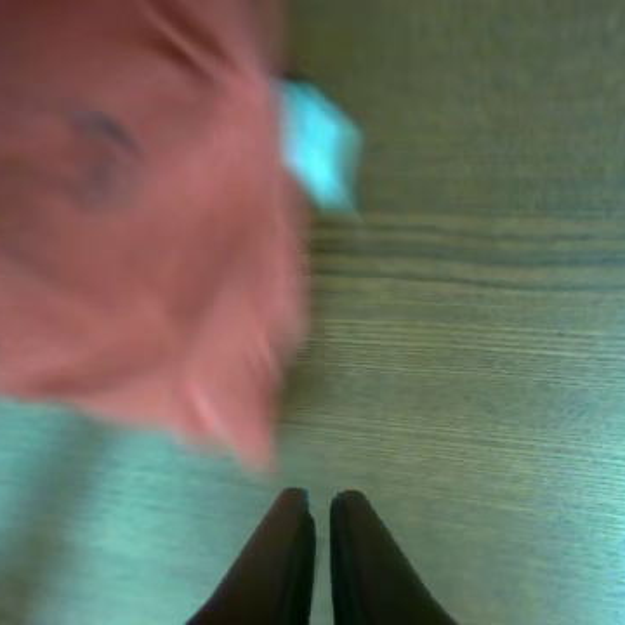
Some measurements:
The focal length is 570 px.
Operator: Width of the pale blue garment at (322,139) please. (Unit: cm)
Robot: I'd estimate 3.2 centimetres.
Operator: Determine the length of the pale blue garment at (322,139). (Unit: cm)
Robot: Around 4.6 centimetres long.
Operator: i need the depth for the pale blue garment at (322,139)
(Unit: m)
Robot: Estimated at 0.231 metres.
